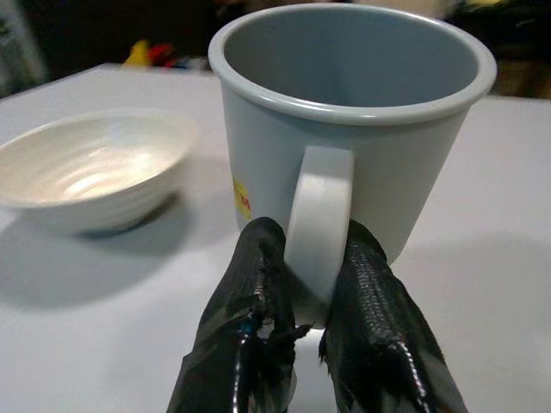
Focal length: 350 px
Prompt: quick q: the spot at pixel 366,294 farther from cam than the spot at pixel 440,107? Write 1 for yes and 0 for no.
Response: 0

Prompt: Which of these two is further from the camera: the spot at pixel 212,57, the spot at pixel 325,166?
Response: The spot at pixel 212,57.

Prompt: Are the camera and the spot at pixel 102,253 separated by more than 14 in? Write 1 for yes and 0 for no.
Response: 0

